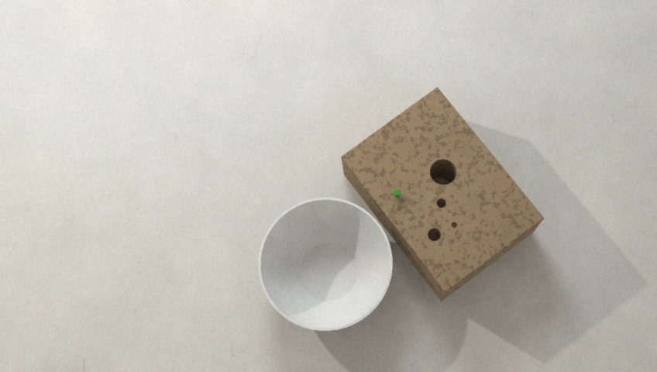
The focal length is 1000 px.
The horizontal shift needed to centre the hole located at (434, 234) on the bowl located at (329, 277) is 9 cm.
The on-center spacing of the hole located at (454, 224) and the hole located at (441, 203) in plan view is 2 cm.
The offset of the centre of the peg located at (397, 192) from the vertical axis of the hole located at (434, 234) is 4 cm.
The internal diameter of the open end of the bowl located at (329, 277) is 10 cm.
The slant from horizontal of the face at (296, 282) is 42 degrees.
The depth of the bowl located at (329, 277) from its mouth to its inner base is 5 cm.
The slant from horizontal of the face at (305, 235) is 47 degrees.
